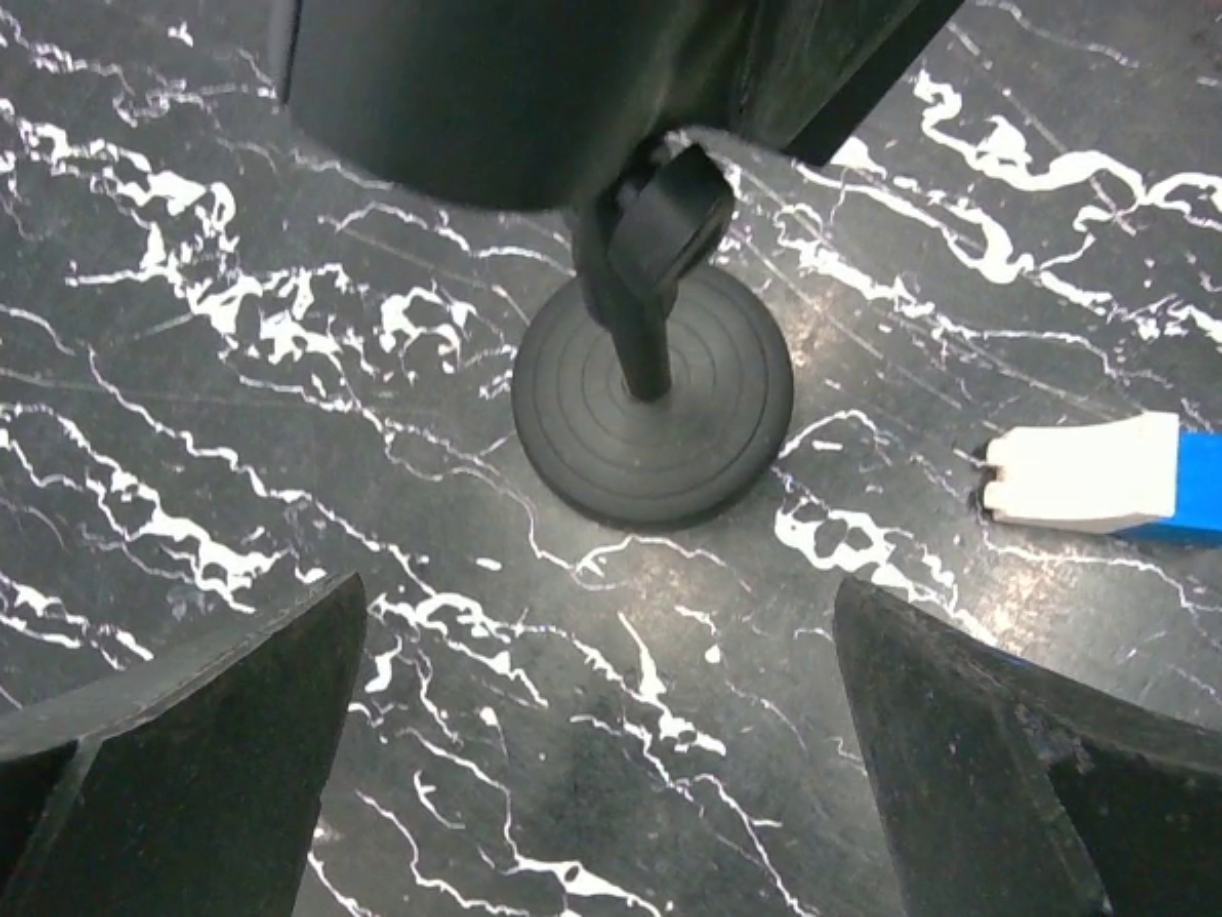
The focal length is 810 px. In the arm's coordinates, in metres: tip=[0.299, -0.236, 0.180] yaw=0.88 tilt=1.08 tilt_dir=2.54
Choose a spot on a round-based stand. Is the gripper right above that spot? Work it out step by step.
Round-based stand: pixel (667, 462)
Going straight down, the gripper lands at: (668, 631)
Offset right in the picture ≈ 0.001 m
Offset up in the picture ≈ 0.063 m
Picture right, in the arm's axes = (cos(yaw), sin(yaw)) = (cos(0.88), sin(0.88)) = (0.637, 0.771)
Picture up, in the arm's axes = (-sin(yaw), cos(yaw)) = (-0.771, 0.637)
Move = offset right * picture right + offset up * picture up = 0.001 * (0.637, 0.771) + 0.063 * (-0.771, 0.637) = (-0.048, 0.041) m
New position = tip + move = (0.299, -0.236) + (-0.048, 0.041) = (0.251, -0.195) m
Distance to move = sqrt((-0.048)^2 + 0.041^2) = 0.063 m
Lined up (within 0.02 m)? 0.063 >= 0.02, so no
